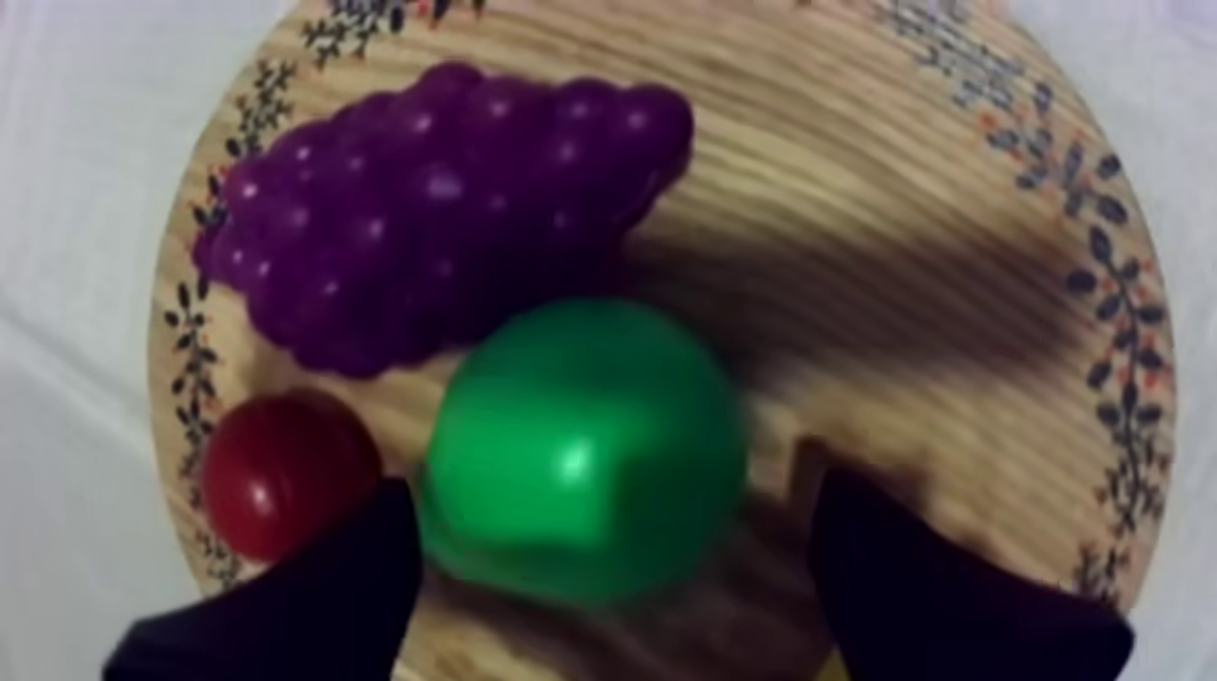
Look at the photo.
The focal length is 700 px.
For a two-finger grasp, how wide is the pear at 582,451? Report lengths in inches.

about 2.5 in

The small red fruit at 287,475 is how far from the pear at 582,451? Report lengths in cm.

about 9.6 cm

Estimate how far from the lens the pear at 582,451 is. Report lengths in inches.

about 4.9 in

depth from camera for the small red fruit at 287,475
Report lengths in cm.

about 17.3 cm

